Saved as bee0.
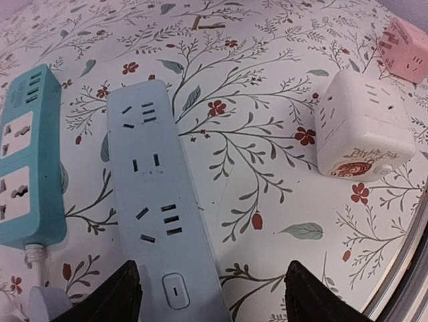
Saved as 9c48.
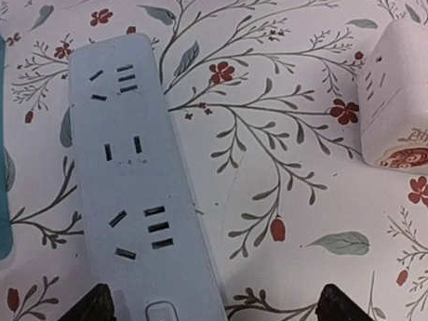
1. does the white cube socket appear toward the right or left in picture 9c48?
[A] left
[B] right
[B]
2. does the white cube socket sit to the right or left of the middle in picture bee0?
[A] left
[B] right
[B]
